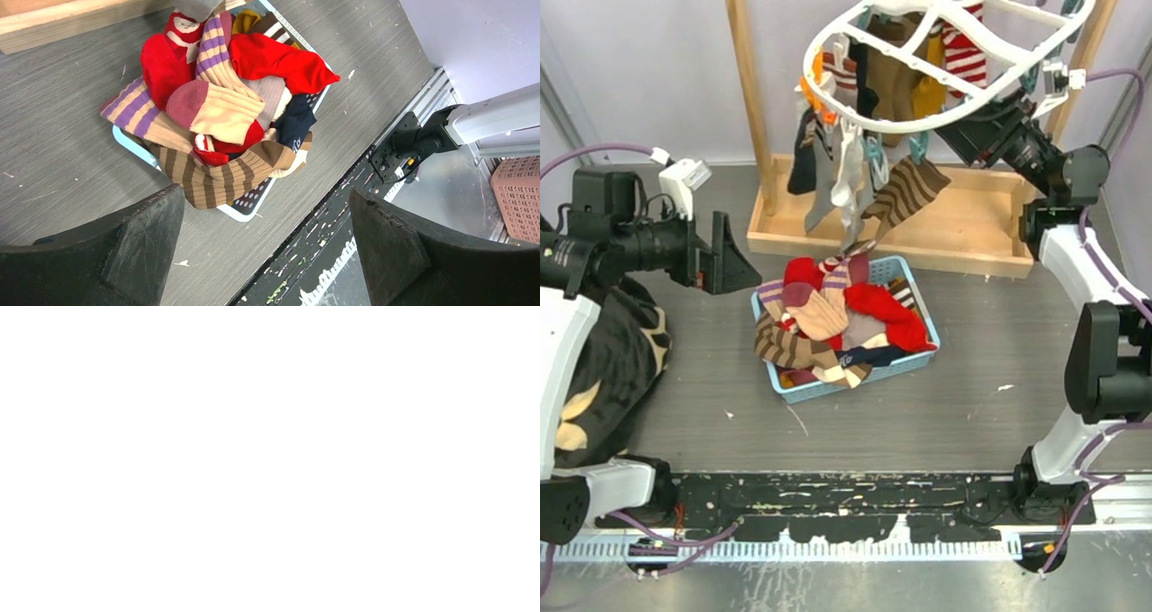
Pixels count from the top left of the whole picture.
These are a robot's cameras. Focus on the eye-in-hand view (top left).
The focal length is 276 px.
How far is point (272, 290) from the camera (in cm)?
47.8
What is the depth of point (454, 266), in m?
0.063
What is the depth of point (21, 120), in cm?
33.5
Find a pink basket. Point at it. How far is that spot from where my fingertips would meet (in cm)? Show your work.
Where the fingertips would meet: pixel (265, 187), depth ≈ 14.9 cm
Pink basket: pixel (518, 198), depth ≈ 78.0 cm
Forward = object depth - fingertip depth = 78.0 - 14.9 = 63.1 cm
Right of the fingertips ≈ 71.6 cm
Down from the fingertips ≈ 10.7 cm
Total distance = √(forward² + right² + down²) = √(63.1² + 71.6² + 10.7²) = 96.0 cm
